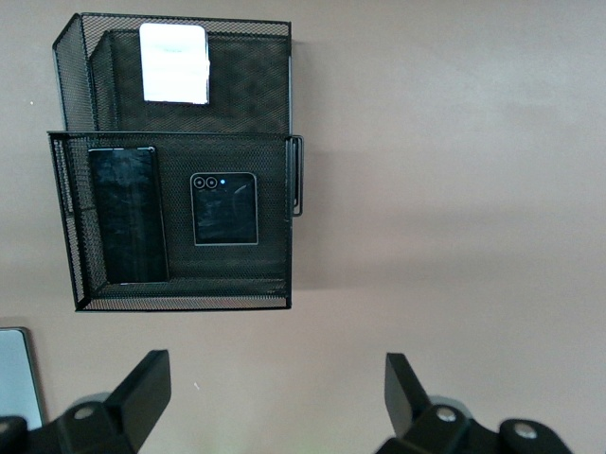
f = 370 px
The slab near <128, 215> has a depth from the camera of 40.3 cm.
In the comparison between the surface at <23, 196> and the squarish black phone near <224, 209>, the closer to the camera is the squarish black phone near <224, 209>.
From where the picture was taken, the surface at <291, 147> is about 39.8 cm away.
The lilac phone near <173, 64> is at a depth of 42.3 cm.
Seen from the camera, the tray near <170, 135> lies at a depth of 39.0 cm.
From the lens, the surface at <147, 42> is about 40.9 cm away.
